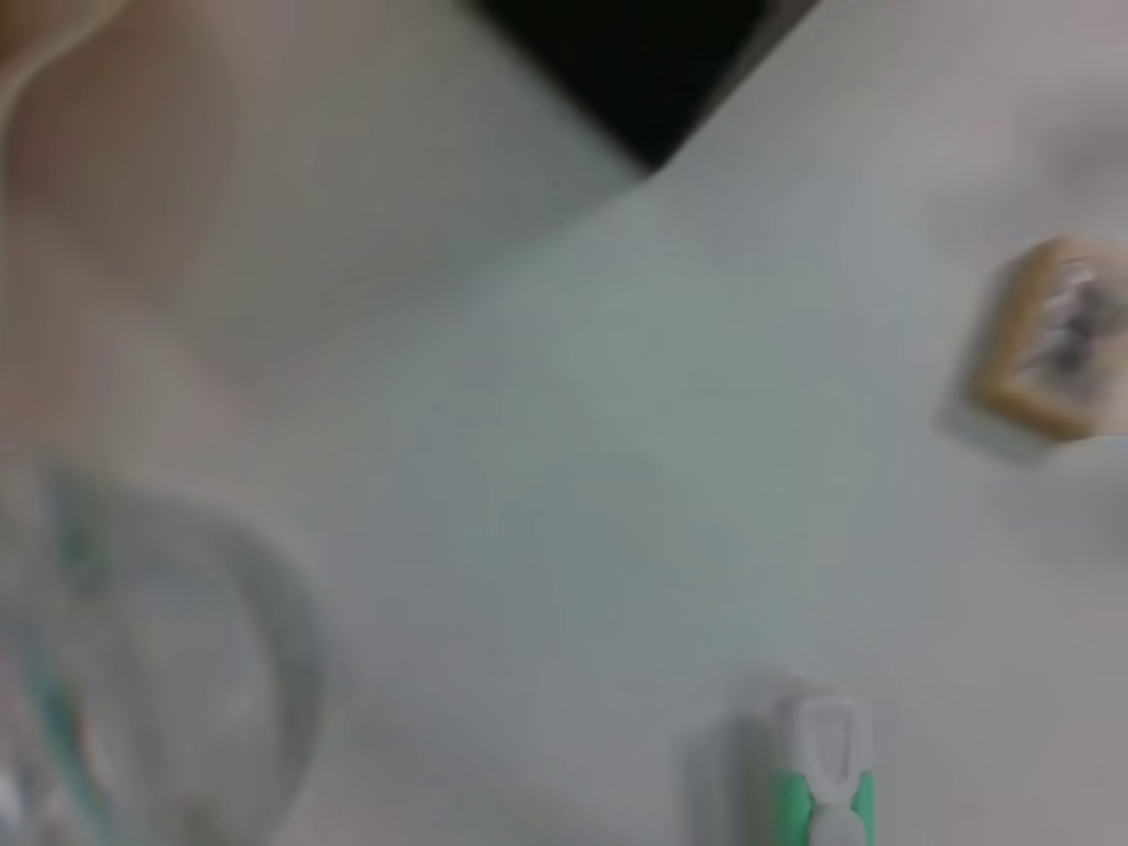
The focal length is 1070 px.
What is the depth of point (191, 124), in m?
0.199
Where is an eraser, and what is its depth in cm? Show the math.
Location: (1058, 337)
Endpoints: (1046, 242), (1046, 439)
Apparent size = 439 - 242 = 197 px
Real size: about 3.9 cm
Depth = focal length * real size / apparent size = 1070 * 3.9 / 197 = 21.2 cm
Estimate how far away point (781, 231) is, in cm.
21.3
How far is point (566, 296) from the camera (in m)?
0.206
